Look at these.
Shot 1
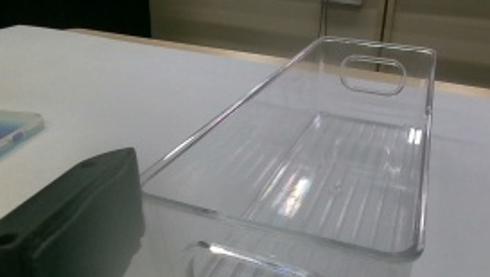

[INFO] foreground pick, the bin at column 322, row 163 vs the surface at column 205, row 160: surface at column 205, row 160
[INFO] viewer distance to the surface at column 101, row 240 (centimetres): 7.4
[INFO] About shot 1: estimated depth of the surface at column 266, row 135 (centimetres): 25.4
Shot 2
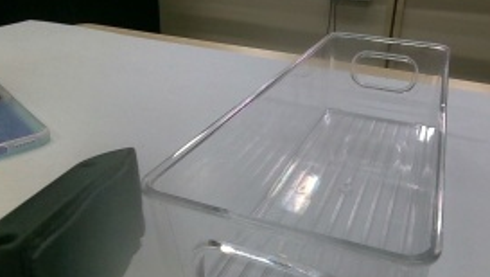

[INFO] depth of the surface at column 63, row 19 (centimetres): 137.9
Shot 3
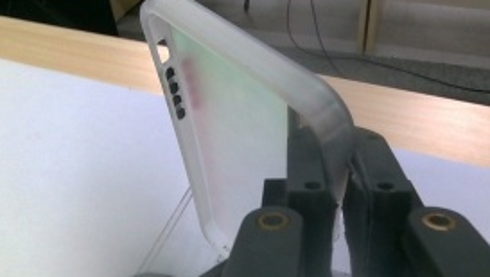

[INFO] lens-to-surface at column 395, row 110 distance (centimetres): 36.5
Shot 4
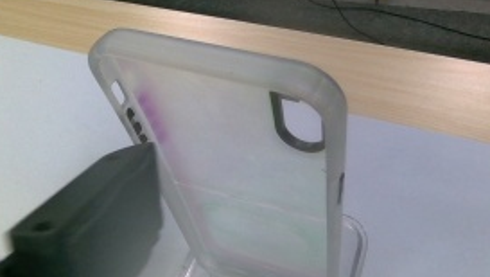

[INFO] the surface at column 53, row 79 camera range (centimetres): 34.0
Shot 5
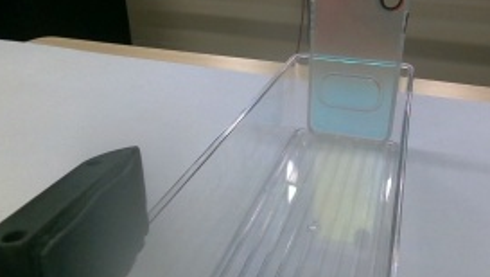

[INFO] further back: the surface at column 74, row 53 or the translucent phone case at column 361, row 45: surface at column 74, row 53
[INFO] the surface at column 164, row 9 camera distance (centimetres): 171.4
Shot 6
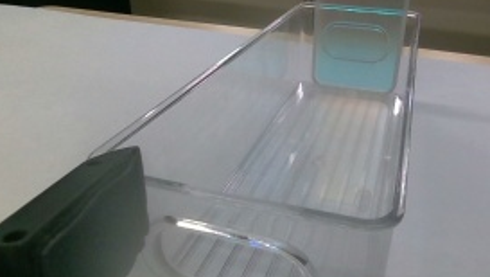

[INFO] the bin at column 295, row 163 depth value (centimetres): 25.2
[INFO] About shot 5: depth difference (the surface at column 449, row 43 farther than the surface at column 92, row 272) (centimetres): 130.0
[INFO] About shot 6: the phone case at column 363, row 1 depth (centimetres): 30.1
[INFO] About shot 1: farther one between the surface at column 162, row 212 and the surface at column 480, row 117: surface at column 480, row 117
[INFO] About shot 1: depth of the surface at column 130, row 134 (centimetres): 34.0
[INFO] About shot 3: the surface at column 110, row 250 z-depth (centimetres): 27.3
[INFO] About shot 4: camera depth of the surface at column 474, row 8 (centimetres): 132.9
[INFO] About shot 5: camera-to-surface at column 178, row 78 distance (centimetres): 48.3
